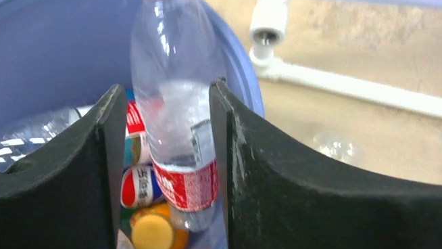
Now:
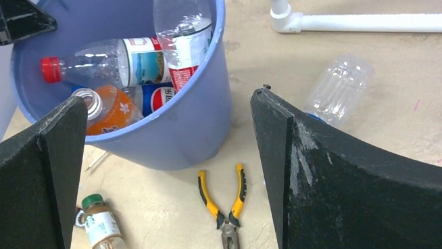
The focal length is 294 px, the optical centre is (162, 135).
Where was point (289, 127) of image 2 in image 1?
on the gripper
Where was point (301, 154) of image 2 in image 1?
on the gripper
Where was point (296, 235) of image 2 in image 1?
on the gripper
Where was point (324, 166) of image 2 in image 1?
on the gripper
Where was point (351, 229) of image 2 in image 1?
on the gripper
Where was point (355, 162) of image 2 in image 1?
on the gripper
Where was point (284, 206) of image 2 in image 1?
on the gripper
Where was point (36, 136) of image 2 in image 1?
on the gripper
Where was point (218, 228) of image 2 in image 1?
out of view
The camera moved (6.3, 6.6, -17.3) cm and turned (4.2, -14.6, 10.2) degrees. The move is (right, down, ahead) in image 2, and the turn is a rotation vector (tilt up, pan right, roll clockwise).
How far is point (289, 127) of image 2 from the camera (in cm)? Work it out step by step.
In image 1: it moves with the camera, so can't triangulate
Depth by eye ≈ 9.6 cm
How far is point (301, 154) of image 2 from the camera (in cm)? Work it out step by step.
In image 1: it moves with the camera, so can't triangulate
Depth by eye ≈ 8.8 cm
